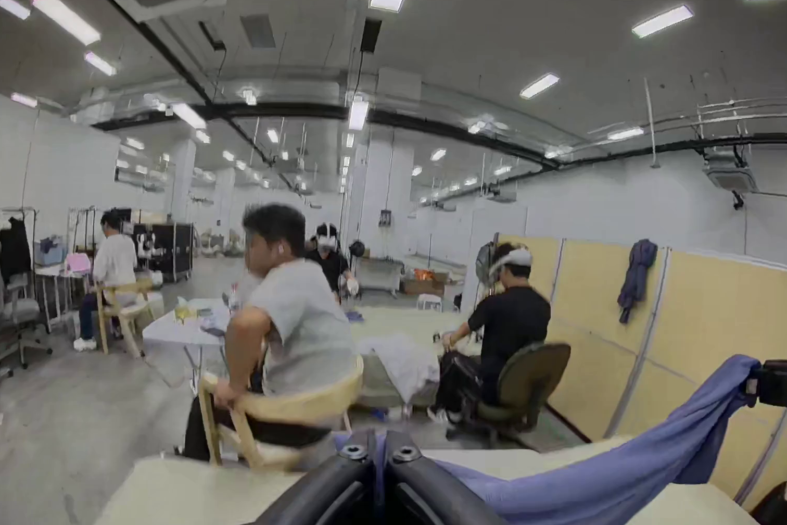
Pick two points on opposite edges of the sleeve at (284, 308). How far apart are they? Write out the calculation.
Real size: about 14.5 cm
Opposite edges: (258, 286), (299, 322)
Size in pixels = sqrt((299 - 258)^2 + (322 - 286)^2) = 55 px
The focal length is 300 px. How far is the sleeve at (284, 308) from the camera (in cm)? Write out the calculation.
Distance from the camera = focal length * real size / size in pixels = 300 * 14.5 / 55 = 79.1 cm
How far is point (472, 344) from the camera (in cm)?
188.8
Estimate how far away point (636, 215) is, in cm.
473.4
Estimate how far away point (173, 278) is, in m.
5.062
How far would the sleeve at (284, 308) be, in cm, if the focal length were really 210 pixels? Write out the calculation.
Distance from the camera = focal length * real size / size in pixels = 210 * 14.5 / 55 = 55.4 cm
